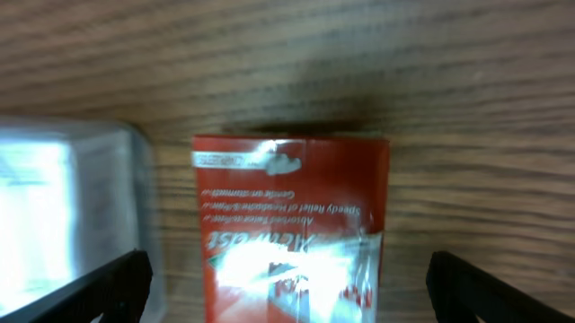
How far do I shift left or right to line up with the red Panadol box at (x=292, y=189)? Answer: 0.1 inches right
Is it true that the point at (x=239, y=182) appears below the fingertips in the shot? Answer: no
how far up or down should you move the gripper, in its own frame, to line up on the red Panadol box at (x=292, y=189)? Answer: 1.0 inches up
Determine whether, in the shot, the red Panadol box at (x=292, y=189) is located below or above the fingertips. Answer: above
